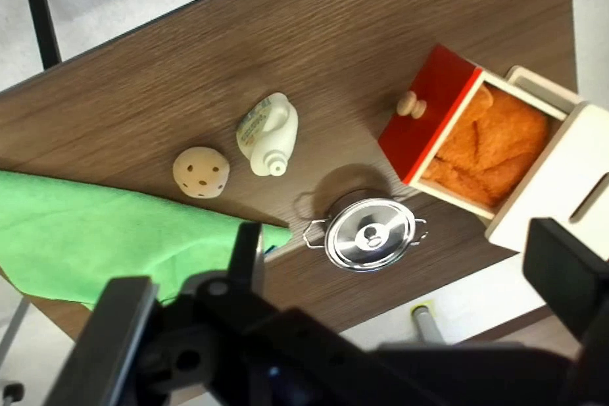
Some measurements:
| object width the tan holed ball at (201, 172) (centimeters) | 5 |
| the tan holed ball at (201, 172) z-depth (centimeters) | 44 |
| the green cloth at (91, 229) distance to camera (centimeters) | 47 |
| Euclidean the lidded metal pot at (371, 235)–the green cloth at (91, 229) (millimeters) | 284 |
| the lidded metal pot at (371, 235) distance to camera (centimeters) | 52 |
